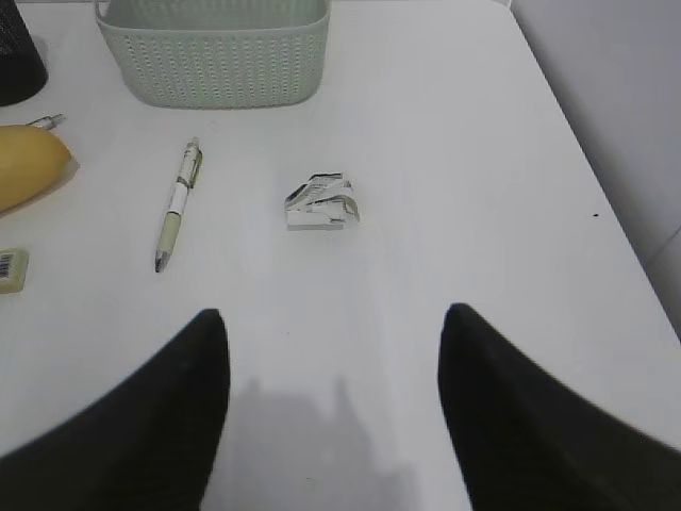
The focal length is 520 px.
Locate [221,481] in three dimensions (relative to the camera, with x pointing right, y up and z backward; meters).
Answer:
(-0.070, -0.143, -0.307)

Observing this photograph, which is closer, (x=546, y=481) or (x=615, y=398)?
(x=546, y=481)

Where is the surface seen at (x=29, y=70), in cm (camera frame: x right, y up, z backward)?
(-29.7, 15.6, -49.9)

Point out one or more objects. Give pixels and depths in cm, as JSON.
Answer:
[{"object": "waste paper", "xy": [322, 203], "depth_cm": 43.2}, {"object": "pen holder", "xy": [16, 65], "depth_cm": 48.6}]

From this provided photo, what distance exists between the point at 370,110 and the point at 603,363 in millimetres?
302

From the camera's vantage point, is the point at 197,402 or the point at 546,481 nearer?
the point at 546,481

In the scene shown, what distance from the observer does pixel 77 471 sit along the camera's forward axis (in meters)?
0.063

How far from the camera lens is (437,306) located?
38.2 cm

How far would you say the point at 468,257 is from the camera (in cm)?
41.0

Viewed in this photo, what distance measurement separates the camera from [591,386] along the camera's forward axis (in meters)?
0.349

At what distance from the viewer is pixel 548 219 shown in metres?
0.436

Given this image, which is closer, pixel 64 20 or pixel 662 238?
pixel 662 238

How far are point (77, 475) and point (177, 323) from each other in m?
0.319

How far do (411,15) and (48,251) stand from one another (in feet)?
1.520

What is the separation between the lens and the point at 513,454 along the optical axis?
0.079 metres

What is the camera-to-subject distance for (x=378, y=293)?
0.386 meters

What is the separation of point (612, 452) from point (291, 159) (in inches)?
16.65

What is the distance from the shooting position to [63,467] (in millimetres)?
64
